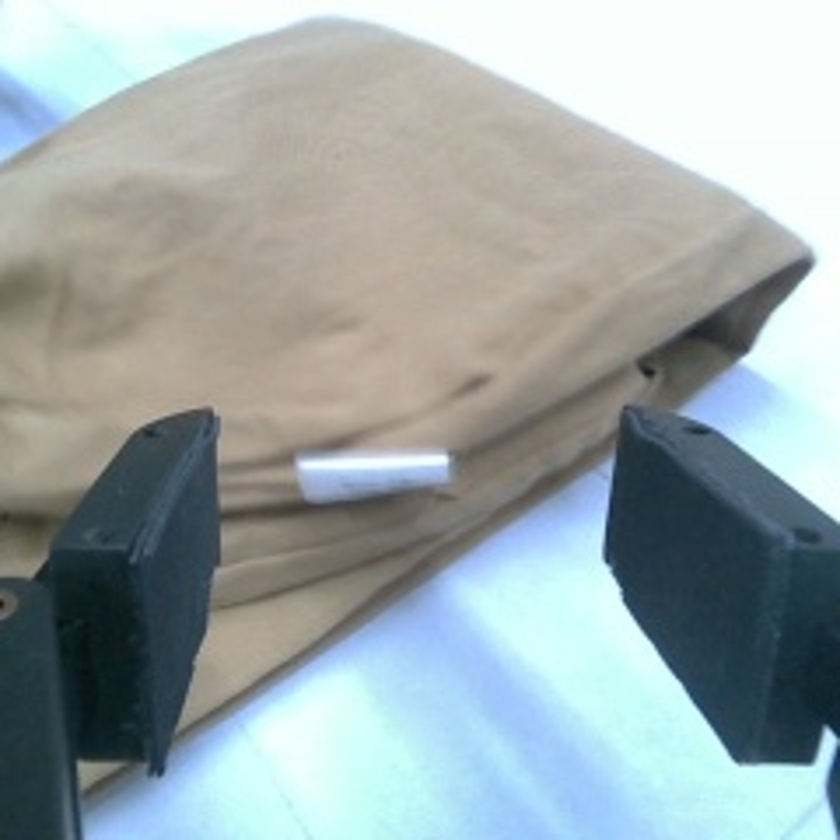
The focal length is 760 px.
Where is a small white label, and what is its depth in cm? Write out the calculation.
Pixel: (369, 470)
Edge pixels: (299, 479), (456, 469)
Apparent span = √((456 − 299)² + (479 − 469)²) = 157 px
True span ≈ 3.1 cm
Distance = focal length × true span ÷ apparent span = 760 × 3.1 ÷ 157 = 15.0 cm
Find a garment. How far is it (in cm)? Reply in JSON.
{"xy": [271, 278], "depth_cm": 17.8}
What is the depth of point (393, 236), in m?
0.179
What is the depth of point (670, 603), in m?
0.088
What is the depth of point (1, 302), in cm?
17.3
